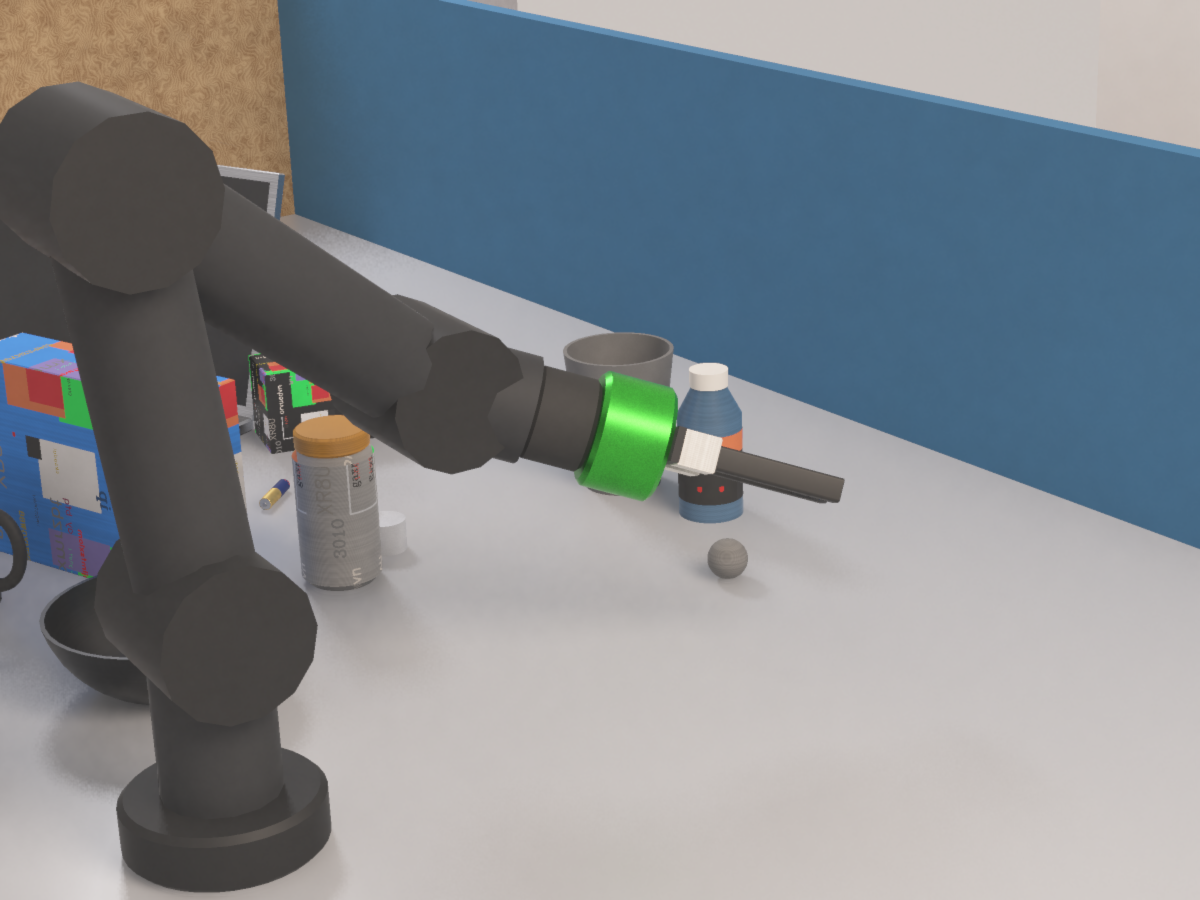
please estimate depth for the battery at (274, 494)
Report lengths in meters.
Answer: 1.87 meters
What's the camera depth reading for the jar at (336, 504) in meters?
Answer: 1.67 meters
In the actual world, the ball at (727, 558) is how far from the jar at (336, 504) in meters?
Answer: 0.29 meters
